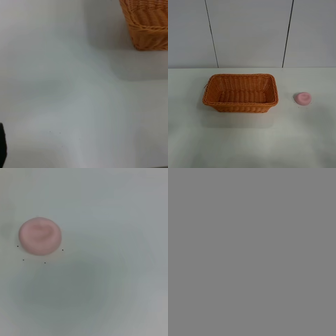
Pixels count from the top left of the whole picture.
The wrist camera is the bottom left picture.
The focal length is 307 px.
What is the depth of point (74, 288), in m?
0.452
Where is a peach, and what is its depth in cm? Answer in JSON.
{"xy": [40, 235], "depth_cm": 48.8}
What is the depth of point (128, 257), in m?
0.488
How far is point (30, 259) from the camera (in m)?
0.491
